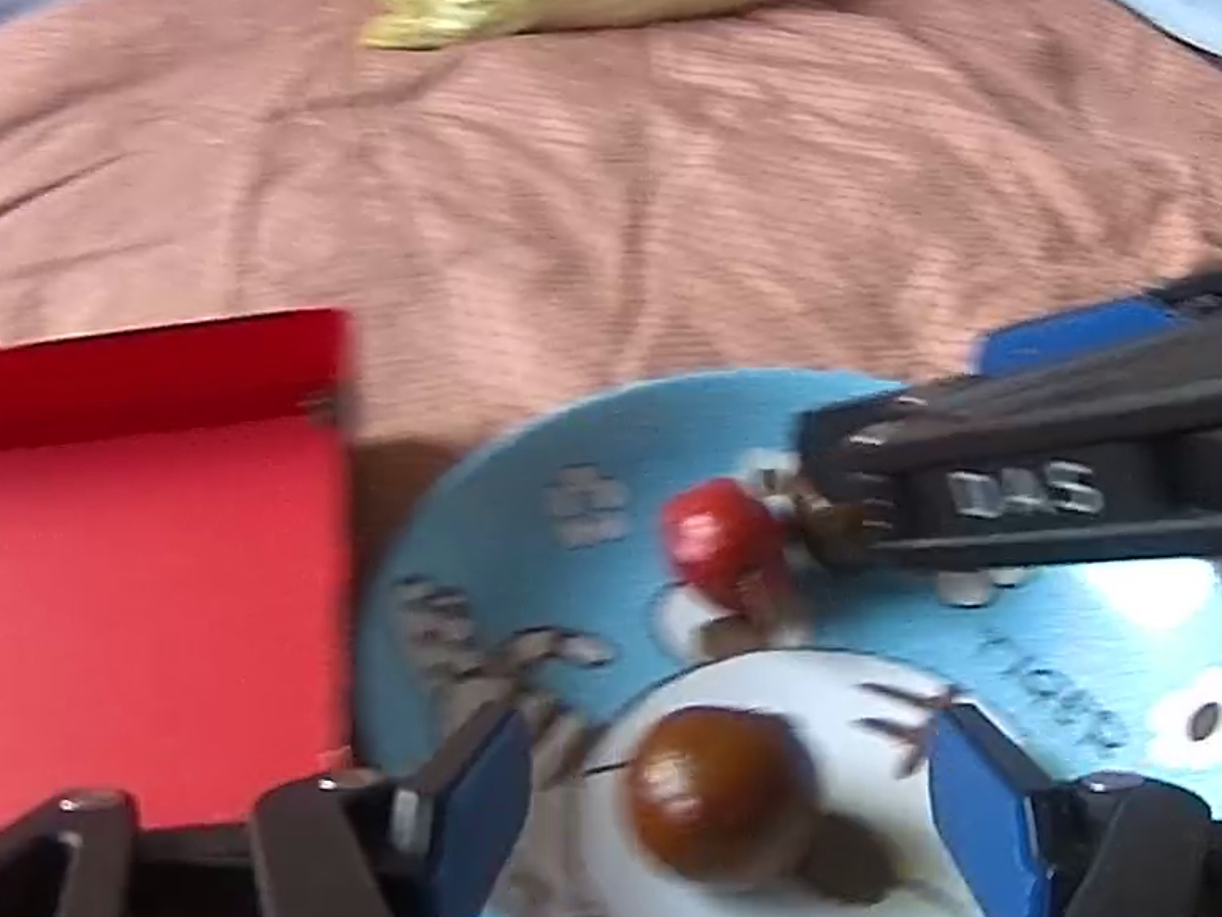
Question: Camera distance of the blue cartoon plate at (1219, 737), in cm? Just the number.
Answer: 24.5

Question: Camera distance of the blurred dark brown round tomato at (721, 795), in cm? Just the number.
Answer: 21.3

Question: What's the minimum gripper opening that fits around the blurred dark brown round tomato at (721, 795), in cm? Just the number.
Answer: 3.8

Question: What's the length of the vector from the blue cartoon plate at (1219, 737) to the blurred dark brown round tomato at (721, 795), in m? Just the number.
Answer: 0.117

